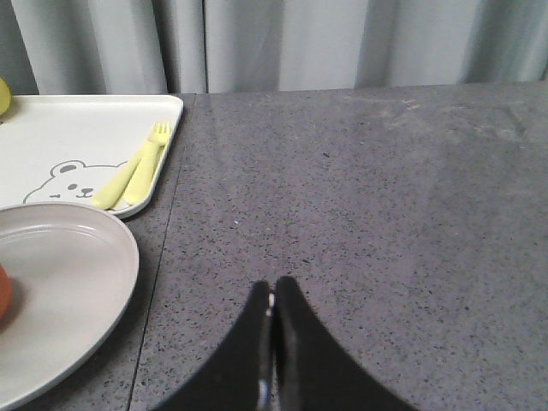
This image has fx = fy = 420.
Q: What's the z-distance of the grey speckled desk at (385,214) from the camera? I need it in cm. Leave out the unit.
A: 40.9
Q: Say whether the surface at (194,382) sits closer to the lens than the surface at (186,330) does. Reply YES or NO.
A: YES
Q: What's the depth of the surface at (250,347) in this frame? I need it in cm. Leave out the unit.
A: 7.9
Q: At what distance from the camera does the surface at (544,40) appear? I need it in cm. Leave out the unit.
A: 64.3
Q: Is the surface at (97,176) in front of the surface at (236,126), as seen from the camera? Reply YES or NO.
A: YES
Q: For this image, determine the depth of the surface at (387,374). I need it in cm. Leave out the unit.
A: 27.7
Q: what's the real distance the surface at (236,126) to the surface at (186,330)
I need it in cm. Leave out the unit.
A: 31.7
